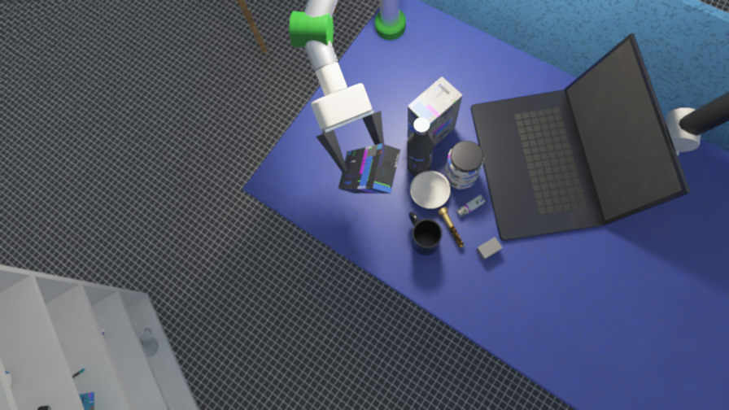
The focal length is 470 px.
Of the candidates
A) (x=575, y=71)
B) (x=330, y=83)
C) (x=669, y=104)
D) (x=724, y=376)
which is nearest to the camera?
(x=330, y=83)

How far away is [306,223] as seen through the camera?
1.164 m

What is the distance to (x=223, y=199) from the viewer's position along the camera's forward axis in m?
2.013

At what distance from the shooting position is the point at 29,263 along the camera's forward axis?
200.5cm

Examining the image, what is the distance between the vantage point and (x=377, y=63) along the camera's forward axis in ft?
4.179

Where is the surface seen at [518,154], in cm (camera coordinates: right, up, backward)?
(37.7, 12.4, -115.7)

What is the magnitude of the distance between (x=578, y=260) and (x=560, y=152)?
26.3 centimetres

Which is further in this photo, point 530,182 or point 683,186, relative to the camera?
point 530,182

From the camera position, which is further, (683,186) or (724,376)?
(724,376)

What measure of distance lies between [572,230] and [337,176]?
57.6 centimetres

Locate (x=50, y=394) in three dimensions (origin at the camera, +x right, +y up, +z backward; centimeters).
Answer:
(-80.8, -48.8, -121.4)

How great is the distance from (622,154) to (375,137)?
54.7cm

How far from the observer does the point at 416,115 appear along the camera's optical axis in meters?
1.040

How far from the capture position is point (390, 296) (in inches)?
72.50

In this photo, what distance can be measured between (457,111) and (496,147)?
0.470ft

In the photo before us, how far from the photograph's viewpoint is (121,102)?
219.1cm

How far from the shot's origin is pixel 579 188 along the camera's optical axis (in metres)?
1.119

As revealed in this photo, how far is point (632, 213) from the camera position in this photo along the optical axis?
1.013 meters

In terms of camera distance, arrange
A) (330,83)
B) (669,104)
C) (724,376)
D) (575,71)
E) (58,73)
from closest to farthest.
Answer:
1. (330,83)
2. (724,376)
3. (669,104)
4. (575,71)
5. (58,73)

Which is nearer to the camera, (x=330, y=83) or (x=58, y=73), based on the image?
(x=330, y=83)

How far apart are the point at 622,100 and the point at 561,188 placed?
0.230 m

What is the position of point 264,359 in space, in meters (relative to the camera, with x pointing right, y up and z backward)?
(-0.382, -0.594, -1.813)

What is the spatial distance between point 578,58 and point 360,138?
0.669 meters
